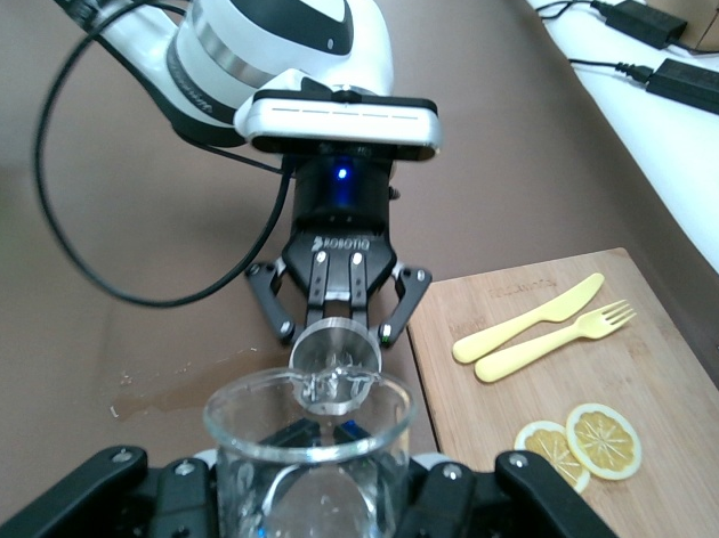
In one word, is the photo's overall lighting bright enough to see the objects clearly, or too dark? Bright
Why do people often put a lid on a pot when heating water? A lid traps heat so the water boils sooner.
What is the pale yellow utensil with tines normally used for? It is normally used for picking up and eating food.
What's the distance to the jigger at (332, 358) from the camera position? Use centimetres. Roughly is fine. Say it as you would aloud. Twenty-five centimetres
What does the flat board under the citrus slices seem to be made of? It seems to be made of wood.
